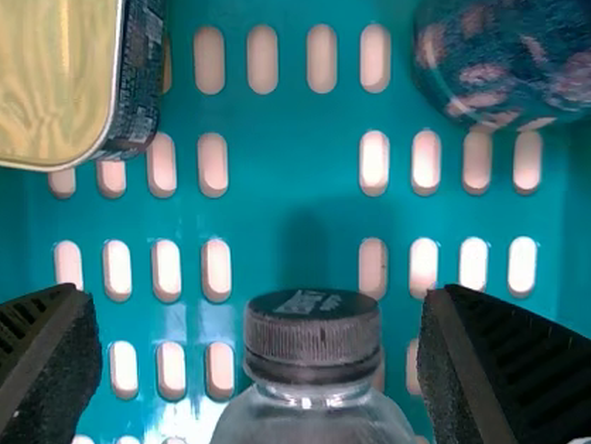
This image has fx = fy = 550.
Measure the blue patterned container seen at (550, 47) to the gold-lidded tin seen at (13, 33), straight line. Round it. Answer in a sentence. It's about 0.12m.
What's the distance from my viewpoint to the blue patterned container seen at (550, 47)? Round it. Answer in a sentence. The blue patterned container seen at (550, 47) sits about 0.10m away.
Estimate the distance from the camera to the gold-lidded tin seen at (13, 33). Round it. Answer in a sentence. The depth is 0.14m.
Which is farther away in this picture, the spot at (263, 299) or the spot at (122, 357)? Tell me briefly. The spot at (122, 357).
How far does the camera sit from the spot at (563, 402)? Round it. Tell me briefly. About 0.08m from the camera.
